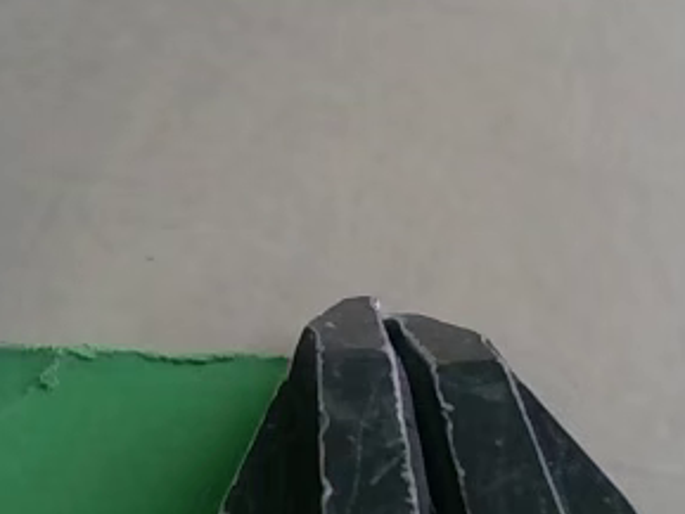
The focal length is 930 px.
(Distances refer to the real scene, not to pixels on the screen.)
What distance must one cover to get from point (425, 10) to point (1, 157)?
6.9 cm

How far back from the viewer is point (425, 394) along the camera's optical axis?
0.252 feet

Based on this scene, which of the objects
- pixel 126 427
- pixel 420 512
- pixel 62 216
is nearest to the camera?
pixel 420 512

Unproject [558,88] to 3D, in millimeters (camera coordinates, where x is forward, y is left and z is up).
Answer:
(136, -32, 25)

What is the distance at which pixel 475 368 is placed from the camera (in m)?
0.08

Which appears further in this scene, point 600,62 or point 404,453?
point 600,62

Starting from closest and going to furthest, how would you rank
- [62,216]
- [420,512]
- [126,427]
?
[420,512] < [126,427] < [62,216]

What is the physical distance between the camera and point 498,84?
13.7 centimetres

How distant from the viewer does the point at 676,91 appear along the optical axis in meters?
0.14

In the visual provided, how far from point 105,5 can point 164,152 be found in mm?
35

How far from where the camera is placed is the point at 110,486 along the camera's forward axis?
0.10 metres

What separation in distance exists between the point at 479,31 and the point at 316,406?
8.8 cm

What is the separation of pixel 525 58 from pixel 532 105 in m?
0.01

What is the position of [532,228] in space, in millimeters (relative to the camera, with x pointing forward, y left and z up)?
(121, -25, 4)

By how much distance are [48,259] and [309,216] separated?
34 millimetres

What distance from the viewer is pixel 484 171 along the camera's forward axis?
0.13 metres

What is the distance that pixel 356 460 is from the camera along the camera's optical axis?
6.7 centimetres

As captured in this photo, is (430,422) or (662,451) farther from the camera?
(662,451)

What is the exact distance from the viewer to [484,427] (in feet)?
0.23

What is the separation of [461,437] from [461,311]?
1.73 inches

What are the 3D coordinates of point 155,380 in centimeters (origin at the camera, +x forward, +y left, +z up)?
(10.4, 2.1, -1.4)

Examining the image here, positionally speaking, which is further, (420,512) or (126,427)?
(126,427)

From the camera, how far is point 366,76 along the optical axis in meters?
0.14
